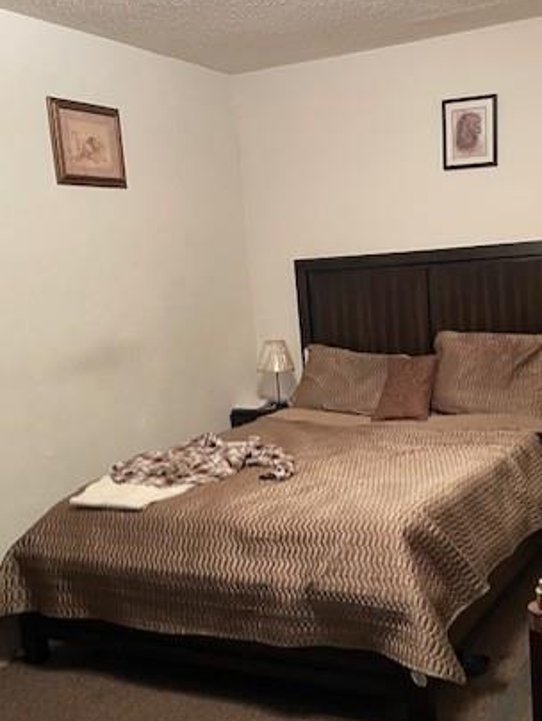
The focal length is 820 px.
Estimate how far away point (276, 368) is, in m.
4.242
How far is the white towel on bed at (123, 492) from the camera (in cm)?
265.6
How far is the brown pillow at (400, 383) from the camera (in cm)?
372.1
